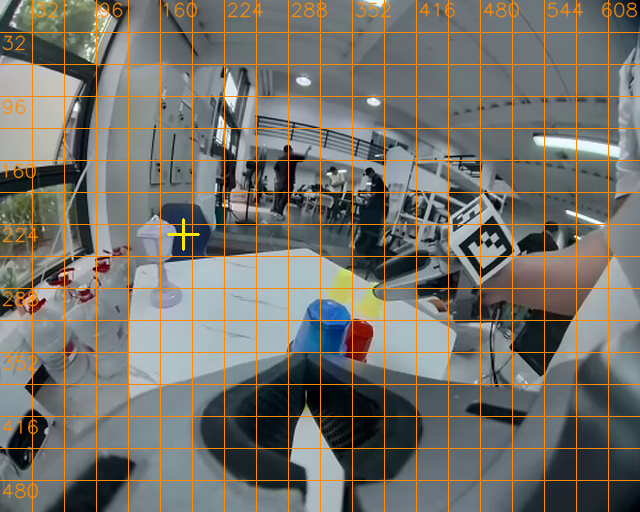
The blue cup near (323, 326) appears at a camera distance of 17.3 cm.
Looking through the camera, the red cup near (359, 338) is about 28.4 cm away.
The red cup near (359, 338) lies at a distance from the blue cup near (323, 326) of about 14.3 cm.
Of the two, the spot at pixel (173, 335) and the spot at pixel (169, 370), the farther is the spot at pixel (173, 335).
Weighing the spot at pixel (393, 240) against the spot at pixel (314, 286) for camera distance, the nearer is the spot at pixel (314, 286).
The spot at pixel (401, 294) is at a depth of 23.8 cm.
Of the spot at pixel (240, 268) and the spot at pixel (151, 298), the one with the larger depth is the spot at pixel (240, 268).
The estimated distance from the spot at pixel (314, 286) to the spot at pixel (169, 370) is 43.0 cm.
